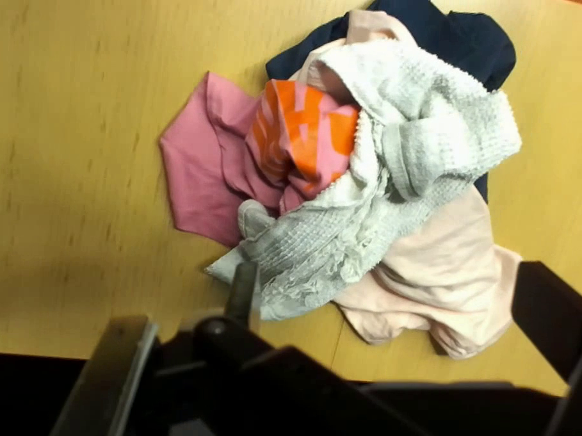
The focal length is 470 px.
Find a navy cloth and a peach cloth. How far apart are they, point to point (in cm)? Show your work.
Navy cloth: at (463, 37), depth ≈ 43.4 cm
Peach cloth: at (437, 289), depth ≈ 47.7 cm
Gap across the image ≈ 23.8 cm
Depth gap = 47.7 - 43.4 = 4.3 cm
Total distance = √(gap across the image² + depth gap²) = √(23.8² + 4.3²) = 24.2 cm
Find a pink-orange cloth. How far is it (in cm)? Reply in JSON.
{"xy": [226, 167], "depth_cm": 43.6}
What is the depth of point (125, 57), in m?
0.419
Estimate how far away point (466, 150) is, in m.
0.328
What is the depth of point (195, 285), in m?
0.498
